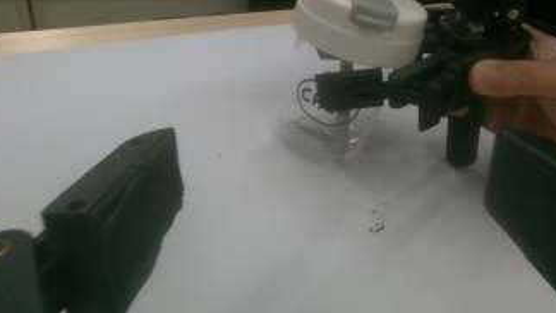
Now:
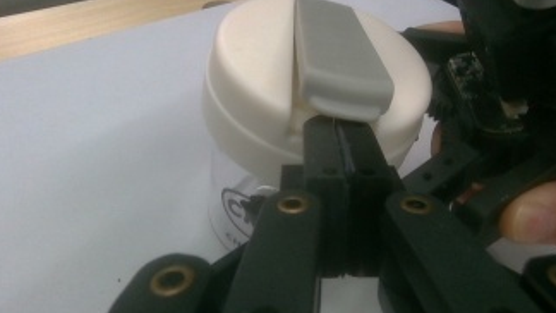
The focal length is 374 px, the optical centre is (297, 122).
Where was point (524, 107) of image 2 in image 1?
[482, 27]
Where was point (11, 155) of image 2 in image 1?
[137, 90]
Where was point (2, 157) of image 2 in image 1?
[131, 91]
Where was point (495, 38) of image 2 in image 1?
out of view
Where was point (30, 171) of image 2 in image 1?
[151, 99]
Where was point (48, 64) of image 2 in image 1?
[152, 47]
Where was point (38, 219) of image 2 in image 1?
[161, 123]
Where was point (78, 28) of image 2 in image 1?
[163, 35]
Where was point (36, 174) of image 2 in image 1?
[155, 101]
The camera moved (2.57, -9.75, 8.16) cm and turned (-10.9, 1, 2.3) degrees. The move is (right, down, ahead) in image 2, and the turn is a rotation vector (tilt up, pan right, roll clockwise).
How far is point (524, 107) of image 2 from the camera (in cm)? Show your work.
In image 1: (482, 27)
Lens distortion: small
Corrected for the turn = (482, 27) rotated by (10.9, -1, -2.3) degrees = (481, -60)
Parallax in y = -60 - 107 = -167 px
Pixels from centre = -60 - 122 = -182 px
Depth = (focal length * move down - pixels from centre * move ahead) / parallax = (374 * (-9.75) - (-182) * 8.16) / (-167) = (-3646.5 - (-1485.12)) / (-167) = -2161.38 / (-167) = 12.9 cm
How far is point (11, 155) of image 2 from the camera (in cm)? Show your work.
In image 1: (137, 90)
Lens distortion: small
Corrected for the turn = (137, 90) rotated by (10.9, -1, -2.3) degrees = (121, 23)
Parallax in y = 23 - 155 = -132 px
Pixels from centre = 23 - 122 = -99 px
Depth = (focal length * move down - pixels from centre * move ahead) / parallax = (374 * (-9.75) - (-99) * 8.16) / (-132) = (-3646.5 - (-807.84)) / (-132) = -2838.66 / (-132) = 21.5 cm
